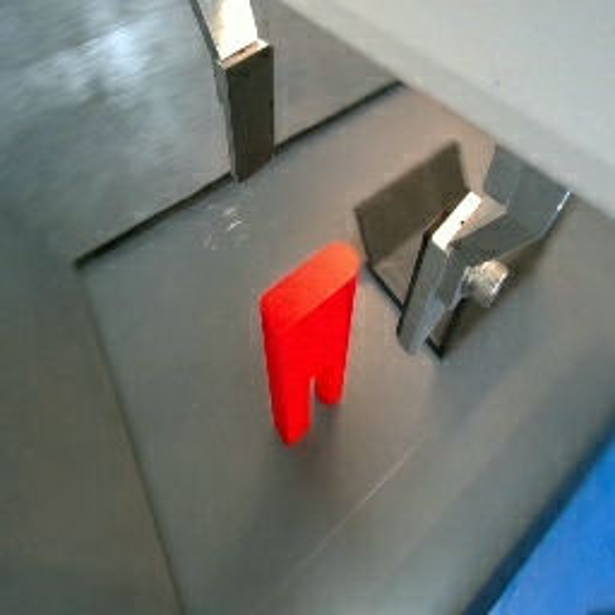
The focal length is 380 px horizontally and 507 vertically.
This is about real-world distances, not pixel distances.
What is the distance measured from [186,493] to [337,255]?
0.486 feet

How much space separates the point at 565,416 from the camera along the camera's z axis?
0.257 m

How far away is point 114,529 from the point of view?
7.93 inches

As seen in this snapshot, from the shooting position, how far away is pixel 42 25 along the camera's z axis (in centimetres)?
29.7

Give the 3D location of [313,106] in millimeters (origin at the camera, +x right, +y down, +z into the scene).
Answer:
(14, -160, 394)

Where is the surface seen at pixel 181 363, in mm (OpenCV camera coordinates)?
(-88, 30, 279)

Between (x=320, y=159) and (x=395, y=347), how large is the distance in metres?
0.178

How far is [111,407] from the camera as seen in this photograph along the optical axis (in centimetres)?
25.1

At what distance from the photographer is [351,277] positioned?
7.24 inches

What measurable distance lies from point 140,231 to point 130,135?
6.2cm

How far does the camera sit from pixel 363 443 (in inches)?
9.85

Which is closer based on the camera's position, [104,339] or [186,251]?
[104,339]

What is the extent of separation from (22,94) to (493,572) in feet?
1.360

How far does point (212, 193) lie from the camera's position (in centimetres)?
36.4

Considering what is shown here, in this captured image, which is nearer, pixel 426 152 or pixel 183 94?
pixel 183 94

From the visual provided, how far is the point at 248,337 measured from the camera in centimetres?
28.9

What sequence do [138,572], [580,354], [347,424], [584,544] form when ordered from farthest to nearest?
[580,354] → [347,424] → [138,572] → [584,544]

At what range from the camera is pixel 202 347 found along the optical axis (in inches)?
11.23

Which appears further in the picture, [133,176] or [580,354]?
[133,176]

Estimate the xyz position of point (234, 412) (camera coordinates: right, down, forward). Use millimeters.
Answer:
(-46, 53, 261)

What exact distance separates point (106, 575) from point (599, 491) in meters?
0.247

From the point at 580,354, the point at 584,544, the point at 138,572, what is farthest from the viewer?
the point at 580,354

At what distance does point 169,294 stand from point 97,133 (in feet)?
0.396
